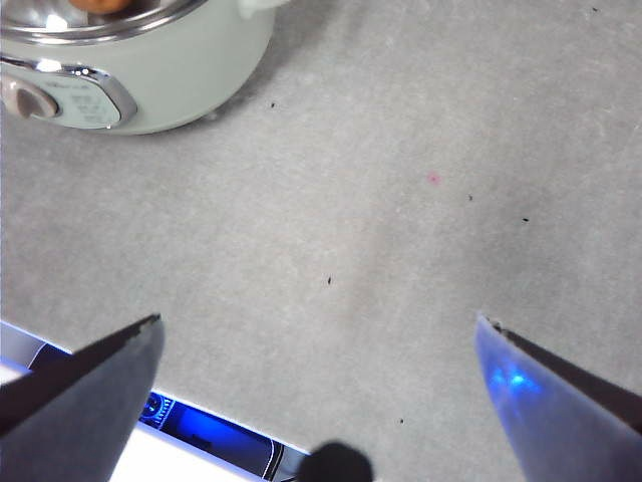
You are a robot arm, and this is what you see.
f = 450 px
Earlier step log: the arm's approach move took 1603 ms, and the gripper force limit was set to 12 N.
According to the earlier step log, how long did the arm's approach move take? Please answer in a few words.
It took 1603 ms.

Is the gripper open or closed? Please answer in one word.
Open

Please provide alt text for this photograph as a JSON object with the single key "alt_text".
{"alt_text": "A view from above of a grey, speckled surface with a pale green electric cooker at the upper left and gripper fingers at the lower edges."}

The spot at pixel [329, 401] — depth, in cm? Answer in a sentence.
From the lens, the spot at pixel [329, 401] is about 36.3 centimetres away.

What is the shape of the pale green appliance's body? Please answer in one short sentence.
The body is round.

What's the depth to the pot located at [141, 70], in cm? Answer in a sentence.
Measured from the camera, the pot located at [141, 70] is 29.3 centimetres away.

